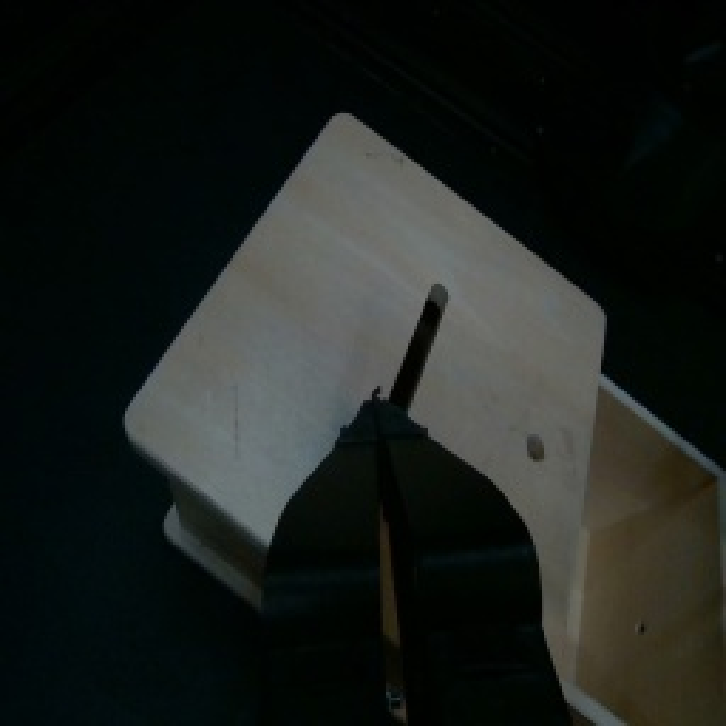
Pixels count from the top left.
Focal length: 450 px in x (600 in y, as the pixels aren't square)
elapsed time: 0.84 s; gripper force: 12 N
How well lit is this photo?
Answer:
The photo is dimly lit, with a nearly black background.
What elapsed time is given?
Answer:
The elapsed time given is 0.84 s.
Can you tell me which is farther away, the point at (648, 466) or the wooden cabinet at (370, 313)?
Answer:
The point at (648, 466) is farther.
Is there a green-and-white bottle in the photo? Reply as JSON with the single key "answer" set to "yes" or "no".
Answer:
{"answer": "no"}
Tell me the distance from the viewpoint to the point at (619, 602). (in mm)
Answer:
Its depth is about 244 millimeters.
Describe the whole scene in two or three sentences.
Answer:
A dark gripper reaches in from the bottom of the view over a pale wooden object with a flat, round-cornered top. The top has a long slot and a small hole in it, and an open wooden compartment shows at the right. The surroundings are very dark.
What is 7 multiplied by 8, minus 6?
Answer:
It is 50.
